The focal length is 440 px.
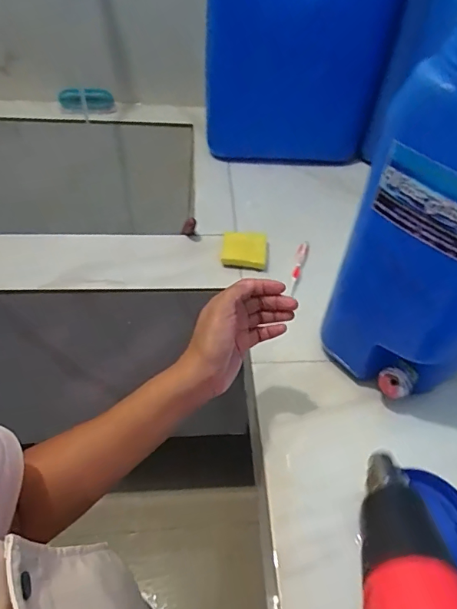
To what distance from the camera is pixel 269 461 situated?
525mm

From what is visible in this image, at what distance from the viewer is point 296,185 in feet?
3.135

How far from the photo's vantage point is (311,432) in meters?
0.544

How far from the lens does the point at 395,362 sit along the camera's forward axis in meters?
0.550

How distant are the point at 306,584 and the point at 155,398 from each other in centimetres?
25.2

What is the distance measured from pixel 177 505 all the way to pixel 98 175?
3.154ft

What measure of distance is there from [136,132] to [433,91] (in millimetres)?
820

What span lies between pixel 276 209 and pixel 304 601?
74.6 centimetres

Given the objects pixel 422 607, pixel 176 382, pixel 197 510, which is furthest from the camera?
pixel 197 510

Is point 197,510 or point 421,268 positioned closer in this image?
point 421,268

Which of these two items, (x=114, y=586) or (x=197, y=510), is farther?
(x=197, y=510)

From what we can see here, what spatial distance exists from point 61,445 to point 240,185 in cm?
70.6

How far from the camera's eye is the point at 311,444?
535 mm

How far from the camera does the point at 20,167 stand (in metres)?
1.200

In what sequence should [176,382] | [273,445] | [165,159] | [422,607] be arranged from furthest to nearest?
1. [165,159]
2. [273,445]
3. [176,382]
4. [422,607]

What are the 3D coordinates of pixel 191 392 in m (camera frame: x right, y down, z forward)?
(-0.032, 0.077, 0.393)

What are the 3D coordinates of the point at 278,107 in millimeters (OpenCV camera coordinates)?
(107, -419, 944)

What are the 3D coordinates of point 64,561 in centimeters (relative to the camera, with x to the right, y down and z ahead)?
(-10.1, 15.8, 27.5)

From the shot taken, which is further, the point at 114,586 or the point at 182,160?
the point at 182,160

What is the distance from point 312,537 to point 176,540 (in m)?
0.942

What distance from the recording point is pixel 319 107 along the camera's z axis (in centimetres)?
97.2

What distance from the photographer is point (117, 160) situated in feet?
3.834

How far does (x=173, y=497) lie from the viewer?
1.307 meters
